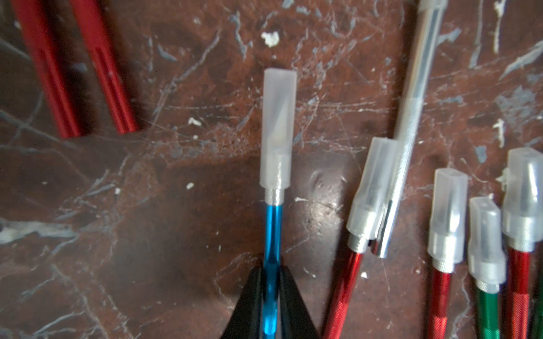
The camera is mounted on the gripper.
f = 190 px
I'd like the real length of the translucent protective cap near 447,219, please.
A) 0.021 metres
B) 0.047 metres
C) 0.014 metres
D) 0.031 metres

B)

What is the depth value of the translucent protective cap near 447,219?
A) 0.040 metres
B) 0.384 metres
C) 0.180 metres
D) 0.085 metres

D)

